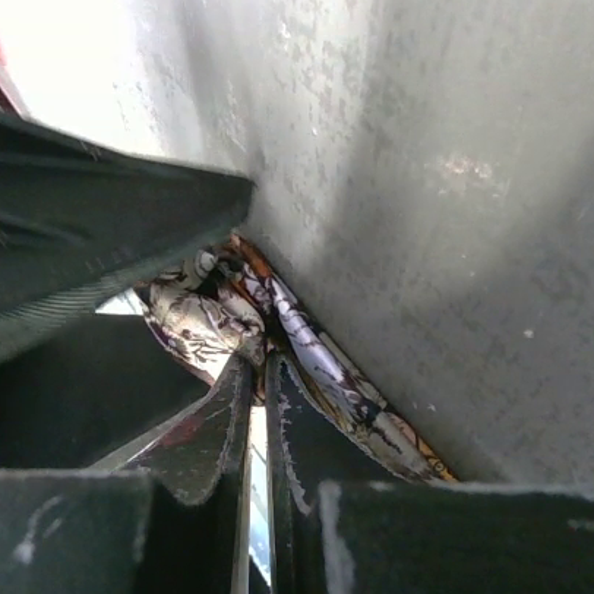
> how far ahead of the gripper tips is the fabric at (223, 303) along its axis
0.007 metres
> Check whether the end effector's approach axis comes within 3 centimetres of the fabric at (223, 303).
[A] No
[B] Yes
[B] Yes
